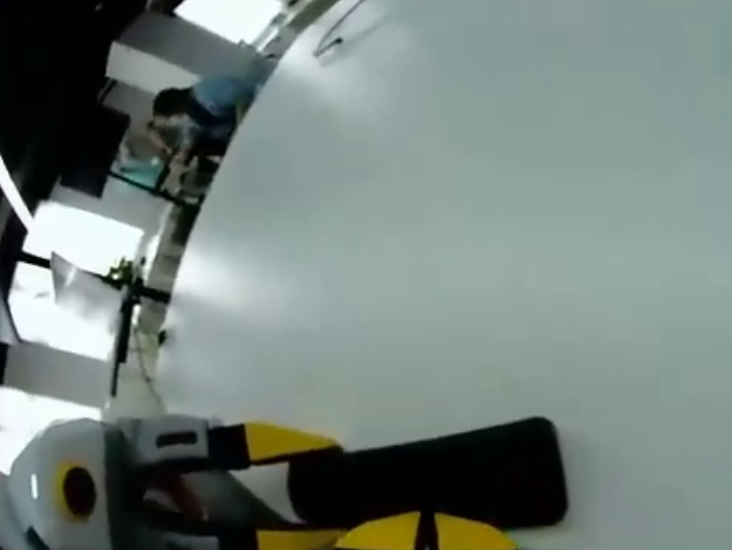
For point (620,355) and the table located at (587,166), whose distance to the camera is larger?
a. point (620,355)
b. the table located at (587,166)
b
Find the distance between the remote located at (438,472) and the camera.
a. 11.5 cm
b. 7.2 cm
a
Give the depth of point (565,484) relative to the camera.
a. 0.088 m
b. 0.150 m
a
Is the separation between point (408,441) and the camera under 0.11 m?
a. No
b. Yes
a
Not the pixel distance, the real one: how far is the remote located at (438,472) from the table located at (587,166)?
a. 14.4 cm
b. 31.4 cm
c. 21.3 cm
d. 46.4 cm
a
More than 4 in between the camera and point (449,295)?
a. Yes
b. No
a
